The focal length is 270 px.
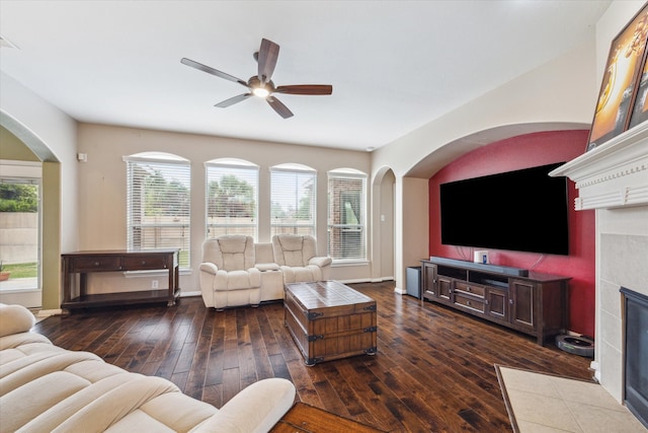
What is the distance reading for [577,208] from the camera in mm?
2125

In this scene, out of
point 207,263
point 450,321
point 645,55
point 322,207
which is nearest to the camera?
point 645,55

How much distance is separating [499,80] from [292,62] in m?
2.18

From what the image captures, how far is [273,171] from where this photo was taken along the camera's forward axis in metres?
5.09

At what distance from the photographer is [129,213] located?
431cm

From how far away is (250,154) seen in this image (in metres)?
4.94

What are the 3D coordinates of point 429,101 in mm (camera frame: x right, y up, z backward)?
(1318, 1425, -3375)

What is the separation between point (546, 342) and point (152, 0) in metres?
4.53

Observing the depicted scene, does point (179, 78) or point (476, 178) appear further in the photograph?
point (476, 178)

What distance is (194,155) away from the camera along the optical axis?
462 centimetres

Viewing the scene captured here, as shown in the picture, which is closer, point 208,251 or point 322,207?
point 208,251

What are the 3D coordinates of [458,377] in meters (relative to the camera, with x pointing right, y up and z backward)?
(1.06, -1.27, -2.14)

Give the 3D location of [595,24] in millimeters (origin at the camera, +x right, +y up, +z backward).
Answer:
(2068, 1455, -2061)

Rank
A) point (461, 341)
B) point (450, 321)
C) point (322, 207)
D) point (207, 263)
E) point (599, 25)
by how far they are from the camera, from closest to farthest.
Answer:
point (599, 25), point (461, 341), point (450, 321), point (207, 263), point (322, 207)

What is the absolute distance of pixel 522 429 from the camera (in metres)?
1.59

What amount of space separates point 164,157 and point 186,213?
1007 mm

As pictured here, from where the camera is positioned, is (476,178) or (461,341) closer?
(461,341)

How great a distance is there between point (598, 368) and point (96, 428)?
3135mm

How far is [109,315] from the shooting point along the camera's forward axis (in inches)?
142

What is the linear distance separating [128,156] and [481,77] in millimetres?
4989

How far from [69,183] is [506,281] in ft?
19.8

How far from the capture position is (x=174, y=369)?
227 centimetres

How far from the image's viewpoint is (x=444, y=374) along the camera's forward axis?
2191mm
